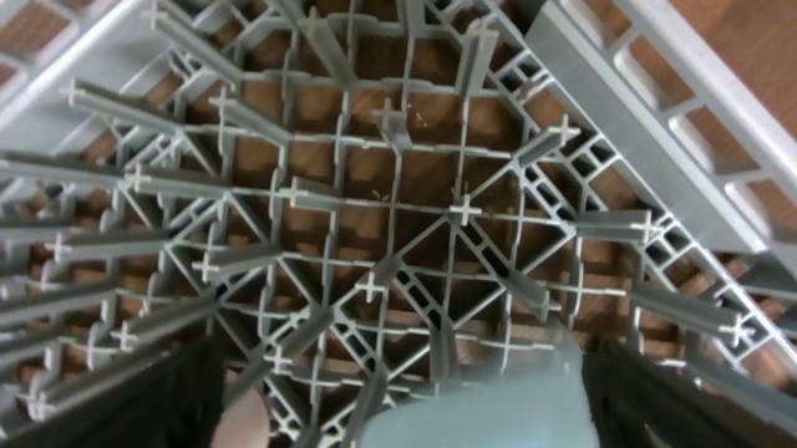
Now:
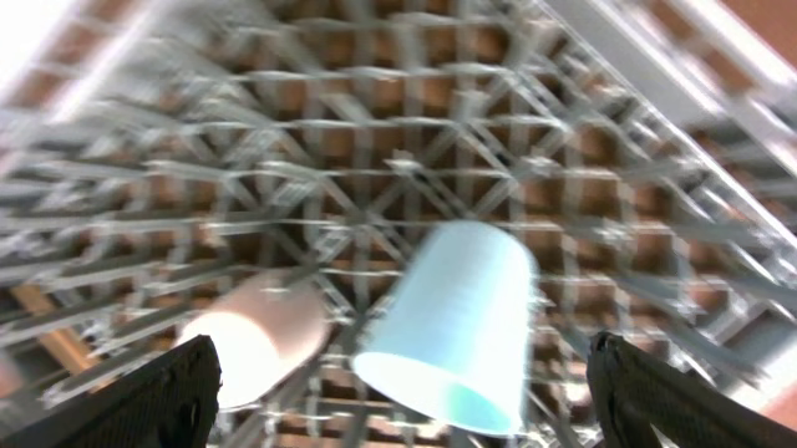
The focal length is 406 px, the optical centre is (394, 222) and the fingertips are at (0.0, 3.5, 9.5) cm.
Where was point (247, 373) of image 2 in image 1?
out of view
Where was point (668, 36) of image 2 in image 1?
[710, 157]
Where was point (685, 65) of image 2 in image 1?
[729, 192]
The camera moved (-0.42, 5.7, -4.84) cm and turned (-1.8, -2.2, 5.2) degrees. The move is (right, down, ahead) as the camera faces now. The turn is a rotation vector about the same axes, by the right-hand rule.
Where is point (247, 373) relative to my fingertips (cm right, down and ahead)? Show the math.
Match in image 1: out of view, so can't triangulate
Depth by eye ≈ 22.5 cm
Right of the camera ≈ -8.3 cm
Down from the camera ≈ 8.5 cm
Offset = (right, down, depth) - fingertips = (-8.3, 8.5, 22.5) - (0.0, 3.5, 9.5) = (-8.3, 5.0, 13.0) cm
Between the fingers? no
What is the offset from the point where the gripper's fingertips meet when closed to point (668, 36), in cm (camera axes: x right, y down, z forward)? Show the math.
Match in image 1: (710, 157)
Lens distortion: small
Without the rotation = (710, 157) rotated by (1.8, 2.2, -5.2) degrees = (730, 111)
Shift in y = 111 - 36 = 75 px
Pixels from centre = 111 - 222 = -111 px
Depth = (focal length * move down - pixels from centre * move ahead) / shift = (406 * 5.7 - (-111) * (-4.84)) / 75 = (2314.2 - 537.24) / 75 = 1776.96 / 75 = 23.7 cm
Right of the camera ≈ 16.2 cm
Down from the camera ≈ -11.0 cm
Offset = (right, down, depth) - fingertips = (16.2, -11.0, 23.7) - (0.0, 3.5, 9.5) = (16.2, -14.5, 14.2) cm
Between the fingers? no
